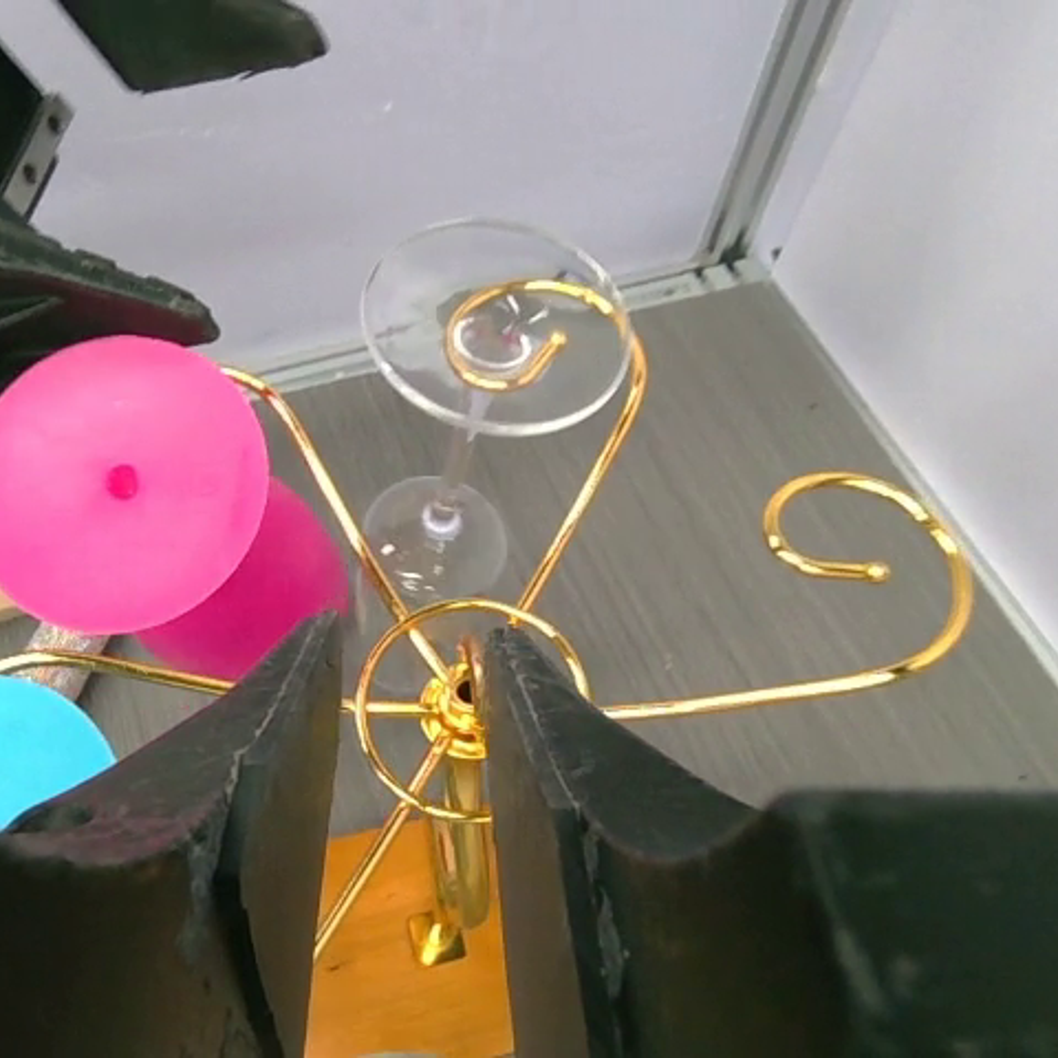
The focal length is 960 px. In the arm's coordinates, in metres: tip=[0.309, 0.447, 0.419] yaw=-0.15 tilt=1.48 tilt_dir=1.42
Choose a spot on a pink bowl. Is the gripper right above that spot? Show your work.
Pink bowl: at (117, 468)
Spot straight below the gripper: (375, 1008)
Offset right in the picture ≈ -0.070 m
Offset up in the picture ≈ 0.076 m
Picture right, in the arm's axes = (cos(yaw), sin(yaw)) = (cos(-0.15), sin(-0.15)) = (0.989, -0.149)
Picture up, in the arm's axes = (-sin(yaw), cos(yaw)) = (0.149, 0.989)
Move = offset right × picture right + offset up × picture up = -0.070 × (0.989, -0.149) + 0.076 × (0.149, 0.989) = (-0.058, 0.086) m
Target = tip + move = (0.309, 0.447) + (-0.058, 0.086) = (0.251, 0.533) m
Length of the move = √((-0.058)² + 0.086²) = 0.104 m
Lined up (within 0.02 m)? 0.104 ≥ 0.02, so no
